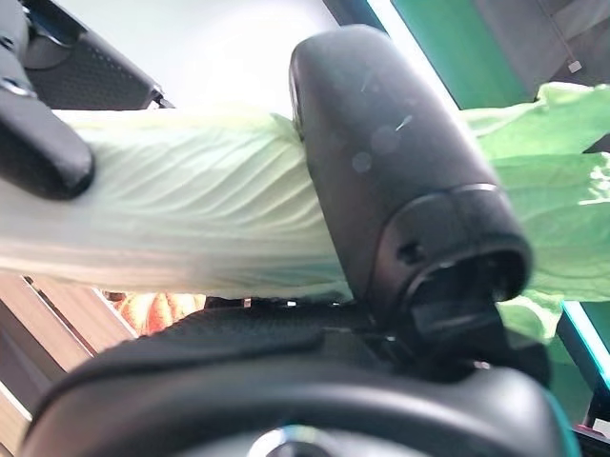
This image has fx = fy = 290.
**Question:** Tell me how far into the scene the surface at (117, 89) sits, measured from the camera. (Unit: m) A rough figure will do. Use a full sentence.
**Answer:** The estimated depth of the surface at (117, 89) from the camera is 0.18 m.

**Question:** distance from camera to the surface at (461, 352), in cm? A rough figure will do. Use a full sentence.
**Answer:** Seen from the camera, the surface at (461, 352) lies at a depth of 6 cm.

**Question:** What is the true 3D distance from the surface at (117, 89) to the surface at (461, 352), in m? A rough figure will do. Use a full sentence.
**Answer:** Between the surface at (117, 89) and the surface at (461, 352), the distance is 0.22 m.

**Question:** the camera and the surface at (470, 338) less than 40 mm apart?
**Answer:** no

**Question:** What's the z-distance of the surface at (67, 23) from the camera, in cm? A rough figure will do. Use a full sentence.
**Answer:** From the lens, the surface at (67, 23) is about 16 cm away.

